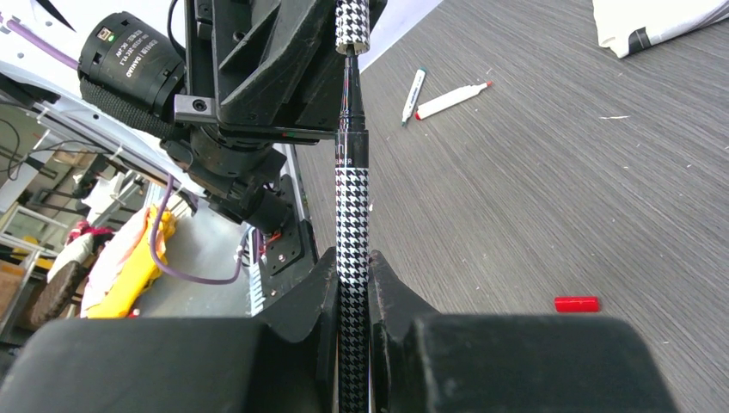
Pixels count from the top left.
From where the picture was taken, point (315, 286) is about 10.1 centimeters away.
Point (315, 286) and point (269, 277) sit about 48.6 centimeters from each other.
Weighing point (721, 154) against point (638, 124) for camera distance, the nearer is point (721, 154).
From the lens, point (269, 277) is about 56.4 centimeters away.
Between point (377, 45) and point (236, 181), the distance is 53.4 centimeters.
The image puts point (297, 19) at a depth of 11.8 centimeters.
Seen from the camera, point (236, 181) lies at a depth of 31.4 centimeters.
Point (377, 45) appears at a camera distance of 73.1 centimeters.
